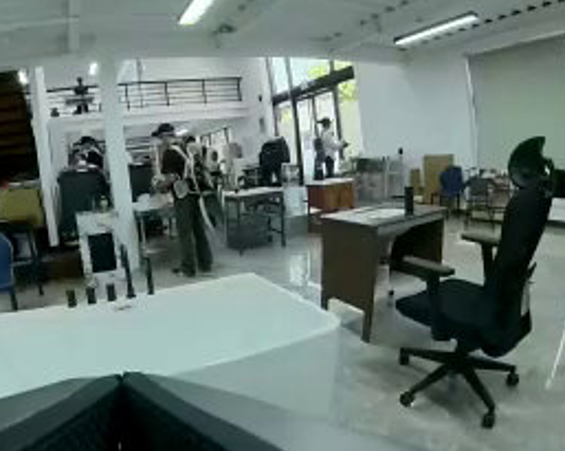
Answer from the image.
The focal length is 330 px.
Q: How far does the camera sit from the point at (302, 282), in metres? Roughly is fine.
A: 3.6
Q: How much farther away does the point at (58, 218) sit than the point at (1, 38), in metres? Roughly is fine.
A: 1.2
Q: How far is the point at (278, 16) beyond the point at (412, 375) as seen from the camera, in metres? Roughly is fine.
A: 2.2
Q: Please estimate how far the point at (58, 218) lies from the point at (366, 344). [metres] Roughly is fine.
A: 3.8
